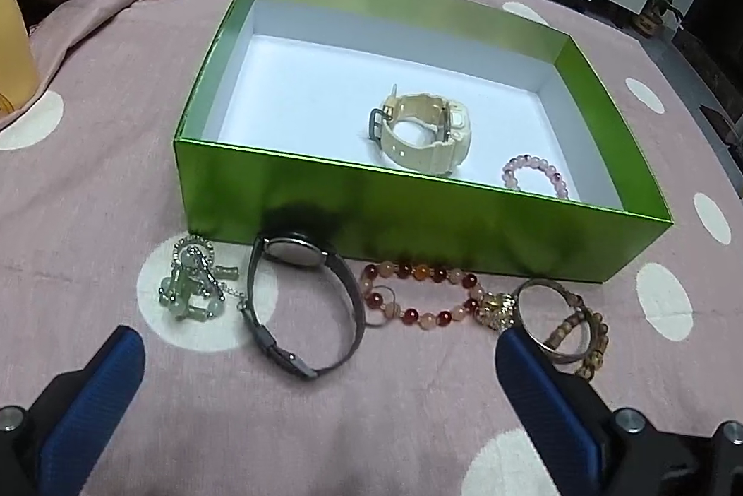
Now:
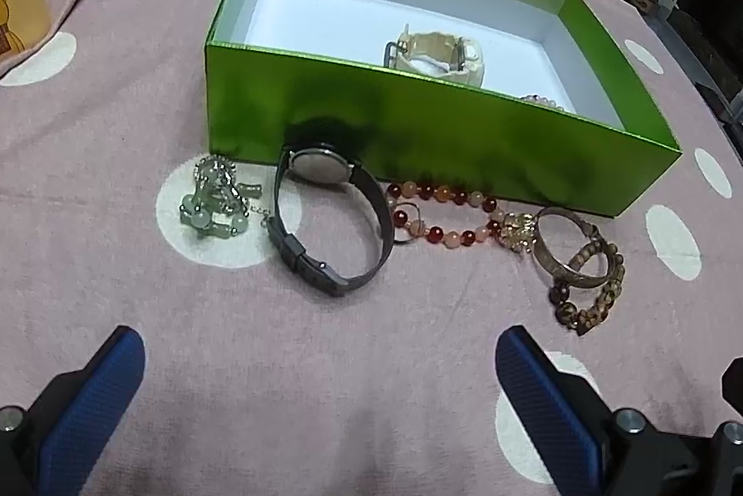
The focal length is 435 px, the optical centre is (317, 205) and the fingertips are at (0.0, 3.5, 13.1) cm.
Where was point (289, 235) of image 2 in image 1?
[261, 326]
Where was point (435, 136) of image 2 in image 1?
[415, 217]
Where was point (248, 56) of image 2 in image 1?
[218, 151]
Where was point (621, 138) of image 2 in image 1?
[610, 216]
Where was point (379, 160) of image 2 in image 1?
[357, 239]
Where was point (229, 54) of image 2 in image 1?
[200, 150]
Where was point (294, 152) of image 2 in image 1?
[269, 240]
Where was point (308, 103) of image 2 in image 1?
[285, 188]
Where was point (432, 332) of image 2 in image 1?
[402, 415]
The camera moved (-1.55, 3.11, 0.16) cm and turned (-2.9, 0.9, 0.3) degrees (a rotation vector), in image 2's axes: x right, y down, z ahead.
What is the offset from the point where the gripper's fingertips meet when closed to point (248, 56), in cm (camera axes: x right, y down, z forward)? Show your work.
Match in image 1: (218, 151)
Lens distortion: too large to triangulate
Estimated depth: about 17.0 cm
Right of the camera: about -2.9 cm
Down from the camera: about -6.1 cm
From the fingertips = (right, down, depth) - fingertips = (-2.9, -6.1, 17.0) - (0.0, 3.5, 13.1) = (-2.9, -9.6, 3.9) cm
Would the fingertips close on that exact spot? no
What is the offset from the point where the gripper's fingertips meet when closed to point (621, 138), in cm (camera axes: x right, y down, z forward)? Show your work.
Match in image 1: (610, 216)
Lens distortion: too large to triangulate
Estimated depth: about 19.2 cm
Right of the camera: about 16.5 cm
Down from the camera: about -3.6 cm
From the fingertips = (right, down, depth) - fingertips = (16.5, -3.6, 19.2) - (0.0, 3.5, 13.1) = (16.5, -7.1, 6.1) cm
Would the fingertips close on that exact spot? no
